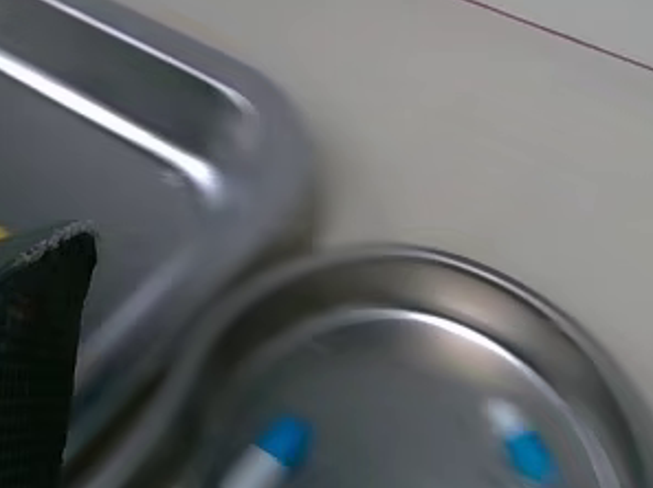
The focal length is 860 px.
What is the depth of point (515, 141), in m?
0.249
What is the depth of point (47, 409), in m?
0.083
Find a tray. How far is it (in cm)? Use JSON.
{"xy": [104, 106], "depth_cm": 27.1}
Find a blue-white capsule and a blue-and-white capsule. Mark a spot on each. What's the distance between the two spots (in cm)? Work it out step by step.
Blue-white capsule: at (528, 458), depth ≈ 18.3 cm
Blue-and-white capsule: at (271, 460), depth ≈ 18.7 cm
Offset in the image plane ≈ 5.5 cm
Depth offset = 18.7 − 18.3 = 0.4 cm
Distance = √(offset in the image plane² + depth offset²) = √(5.5² + 0.4²) = 5.5 cm
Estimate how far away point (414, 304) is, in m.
0.205
